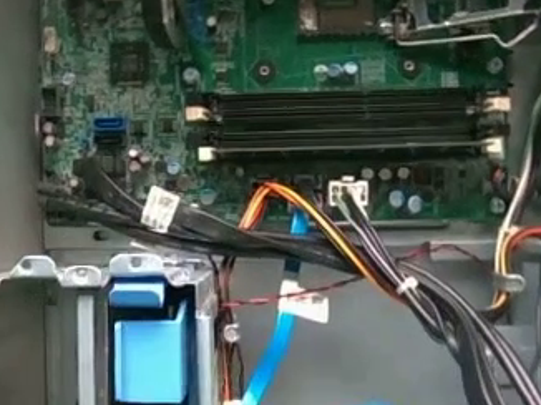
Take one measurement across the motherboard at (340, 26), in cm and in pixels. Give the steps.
Real size: about 24.6 cm
Endpoints: (43, 26), (528, 26)
Apparent size = 528 - 43 = 485 px
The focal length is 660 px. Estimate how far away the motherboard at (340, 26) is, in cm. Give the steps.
Distance from the camera = focal length * real size / apparent size = 660 * 24.6 / 485 = 33.5 cm
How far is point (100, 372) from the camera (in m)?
0.221
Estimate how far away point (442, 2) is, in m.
0.333
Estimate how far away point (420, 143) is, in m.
0.310
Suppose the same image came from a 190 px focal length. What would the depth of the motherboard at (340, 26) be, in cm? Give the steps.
Distance from the camera = focal length * real size / apparent size = 190 * 24.6 / 485 = 9.6 cm
